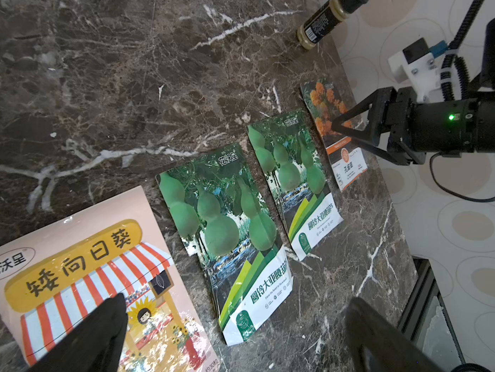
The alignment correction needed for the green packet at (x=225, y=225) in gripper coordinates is 7 millimeters to the left and 67 millimeters down.
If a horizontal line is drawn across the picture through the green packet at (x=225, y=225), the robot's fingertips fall below it.
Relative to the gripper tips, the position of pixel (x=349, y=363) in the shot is lower.
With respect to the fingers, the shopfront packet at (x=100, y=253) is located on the left.
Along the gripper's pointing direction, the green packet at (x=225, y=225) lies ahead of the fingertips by 137 millimeters.
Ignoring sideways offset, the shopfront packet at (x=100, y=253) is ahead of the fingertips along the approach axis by 76 millimeters.
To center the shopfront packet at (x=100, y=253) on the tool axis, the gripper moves 102 millimeters to the left and 44 millimeters down.
